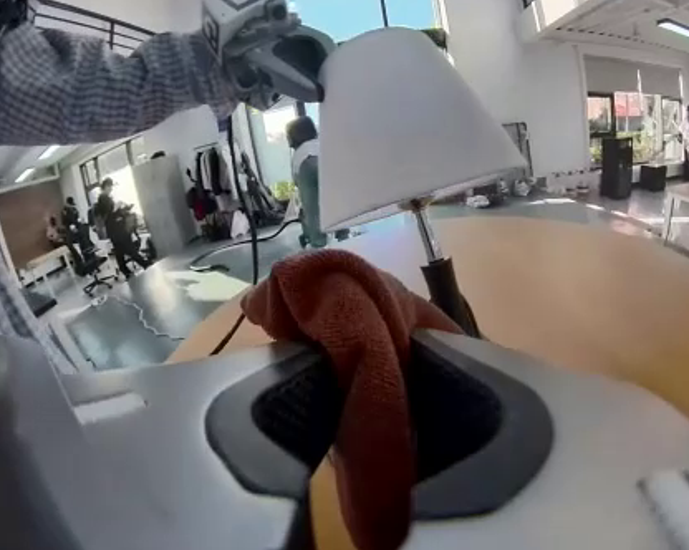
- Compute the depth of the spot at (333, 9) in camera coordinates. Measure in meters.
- 2.408 m.
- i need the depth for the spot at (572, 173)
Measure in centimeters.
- 256.9 cm.
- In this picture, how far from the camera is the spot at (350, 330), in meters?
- 0.093 m.
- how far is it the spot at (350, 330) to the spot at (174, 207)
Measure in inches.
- 184.1 in.
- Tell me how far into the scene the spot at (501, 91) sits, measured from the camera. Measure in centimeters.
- 235.5 cm.
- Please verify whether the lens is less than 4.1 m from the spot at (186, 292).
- Yes.
